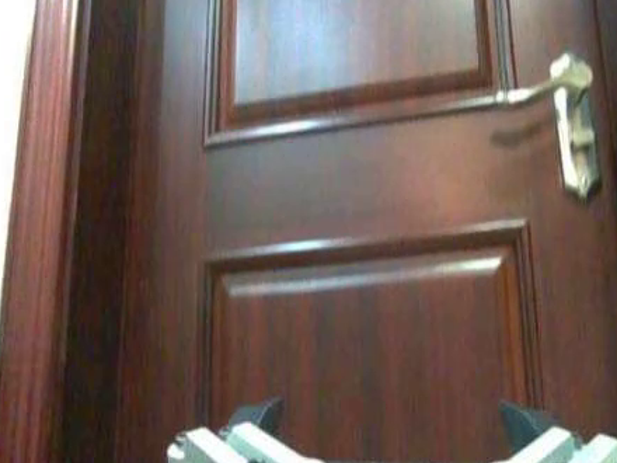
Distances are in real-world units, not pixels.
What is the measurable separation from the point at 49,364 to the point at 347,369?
0.340 metres

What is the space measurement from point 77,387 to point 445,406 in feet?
1.446

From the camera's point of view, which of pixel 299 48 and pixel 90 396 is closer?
pixel 90 396

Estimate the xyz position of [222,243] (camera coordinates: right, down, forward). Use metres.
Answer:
(-0.115, 0.012, 0.646)

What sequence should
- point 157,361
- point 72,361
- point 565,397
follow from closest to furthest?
point 565,397
point 72,361
point 157,361

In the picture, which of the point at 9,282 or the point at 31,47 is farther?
the point at 31,47

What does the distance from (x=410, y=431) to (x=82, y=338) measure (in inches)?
16.09

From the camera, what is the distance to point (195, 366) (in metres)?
0.622

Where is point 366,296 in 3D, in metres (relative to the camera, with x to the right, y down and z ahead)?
(0.076, 0.062, 0.579)

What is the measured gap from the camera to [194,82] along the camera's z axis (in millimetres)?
711

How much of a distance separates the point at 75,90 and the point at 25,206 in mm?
124

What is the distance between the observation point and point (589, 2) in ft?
1.854

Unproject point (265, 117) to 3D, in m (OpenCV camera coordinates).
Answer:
(-0.058, -0.122, 0.668)

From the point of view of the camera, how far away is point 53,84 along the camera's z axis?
63.1cm

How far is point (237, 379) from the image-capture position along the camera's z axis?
1.988 feet

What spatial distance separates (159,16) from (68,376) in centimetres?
42.3

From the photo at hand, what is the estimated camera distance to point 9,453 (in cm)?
53.7

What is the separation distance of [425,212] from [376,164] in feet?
0.272

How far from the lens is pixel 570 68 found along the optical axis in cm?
54.9

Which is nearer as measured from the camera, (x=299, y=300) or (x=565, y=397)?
(x=565, y=397)

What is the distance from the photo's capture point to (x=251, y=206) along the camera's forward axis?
0.646 meters

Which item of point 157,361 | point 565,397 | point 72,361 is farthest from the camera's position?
point 157,361

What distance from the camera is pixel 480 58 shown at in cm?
59.9
